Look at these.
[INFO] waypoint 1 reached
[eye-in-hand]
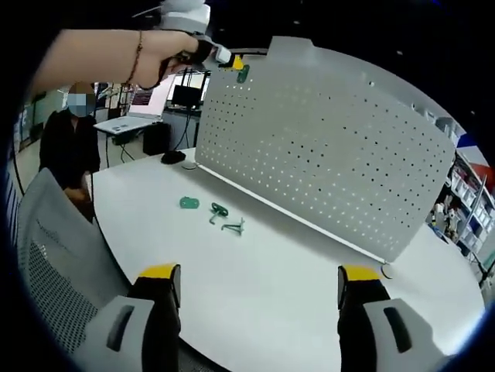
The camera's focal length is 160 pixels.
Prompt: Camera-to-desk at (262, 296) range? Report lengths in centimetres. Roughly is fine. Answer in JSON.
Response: {"answer_cm": 21}

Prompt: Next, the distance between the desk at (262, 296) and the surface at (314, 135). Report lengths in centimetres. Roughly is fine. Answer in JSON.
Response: {"answer_cm": 33}

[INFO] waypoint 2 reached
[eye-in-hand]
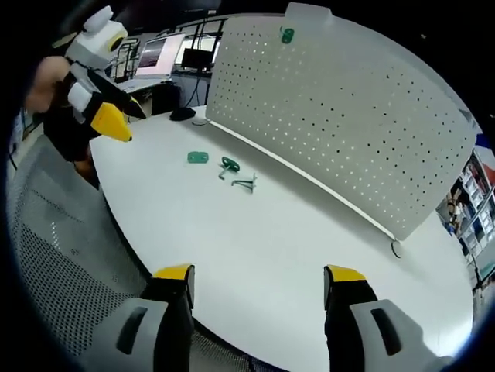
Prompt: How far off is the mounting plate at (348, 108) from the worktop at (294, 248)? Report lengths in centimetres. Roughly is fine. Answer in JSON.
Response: {"answer_cm": 29}

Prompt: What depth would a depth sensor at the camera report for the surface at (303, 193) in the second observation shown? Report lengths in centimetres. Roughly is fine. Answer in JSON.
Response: {"answer_cm": 34}

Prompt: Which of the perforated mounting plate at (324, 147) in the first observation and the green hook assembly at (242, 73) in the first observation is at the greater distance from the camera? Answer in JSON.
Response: {"answer": "perforated mounting plate"}

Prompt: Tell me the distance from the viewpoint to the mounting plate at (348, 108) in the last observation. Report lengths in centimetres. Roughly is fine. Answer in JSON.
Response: {"answer_cm": 26}

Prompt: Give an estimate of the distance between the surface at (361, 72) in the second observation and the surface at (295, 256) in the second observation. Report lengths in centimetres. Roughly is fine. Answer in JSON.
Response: {"answer_cm": 36}

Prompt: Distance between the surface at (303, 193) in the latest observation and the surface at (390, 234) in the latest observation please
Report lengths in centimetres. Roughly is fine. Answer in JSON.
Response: {"answer_cm": 27}

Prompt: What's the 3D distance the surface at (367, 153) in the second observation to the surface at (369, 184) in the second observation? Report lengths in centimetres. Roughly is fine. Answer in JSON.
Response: {"answer_cm": 7}

